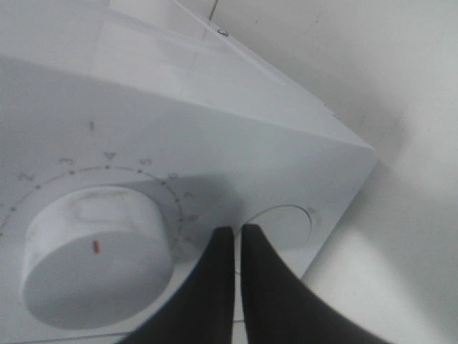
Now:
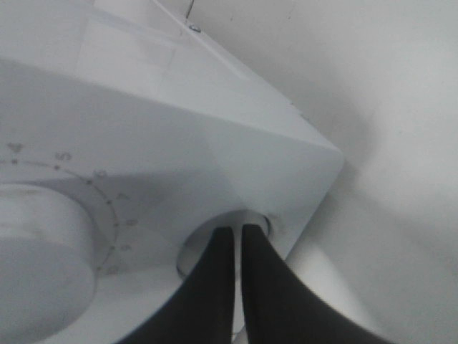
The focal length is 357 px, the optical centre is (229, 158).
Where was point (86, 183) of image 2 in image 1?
[161, 184]
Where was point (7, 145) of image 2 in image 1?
[103, 154]
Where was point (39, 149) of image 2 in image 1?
[127, 157]
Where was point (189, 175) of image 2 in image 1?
[243, 175]
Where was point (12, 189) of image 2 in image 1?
[105, 190]
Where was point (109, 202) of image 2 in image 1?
[177, 200]
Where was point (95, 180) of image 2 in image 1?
[168, 181]
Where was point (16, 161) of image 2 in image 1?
[109, 167]
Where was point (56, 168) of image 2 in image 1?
[139, 171]
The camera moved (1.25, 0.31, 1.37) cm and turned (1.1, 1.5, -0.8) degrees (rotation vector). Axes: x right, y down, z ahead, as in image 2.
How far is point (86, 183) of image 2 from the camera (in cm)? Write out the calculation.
Same point in image 1: (161, 184)
Lens distortion: small
With the camera's turn undone = (161, 184) rotated by (-1.1, -1.5, 0.8) degrees = (151, 190)
Shift in x = 151 - 86 = 65 px
Pixels from centre = 151 - 229 = -78 px
Depth = (focal length * move right - pixels from centre * move ahead) / shift = (357 * 1.25 - (-78) * 1.37) / 65 = (446.25 - (-106.86)) / 65 = 553.11 / 65 = 8.5 cm
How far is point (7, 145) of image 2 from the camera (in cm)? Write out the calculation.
Same point in image 1: (103, 154)
Lens distortion: small
With the camera's turn undone = (103, 154) rotated by (-1.1, -1.5, 0.8) degrees = (92, 159)
Shift in x = 92 - 7 = 85 px
Pixels from centre = 92 - 229 = -137 px
Depth = (focal length * move right - pixels from centre * move ahead) / shift = (357 * 1.25 - (-137) * 1.37) / 85 = (446.25 - (-187.69)) / 85 = 633.94 / 85 = 7.5 cm
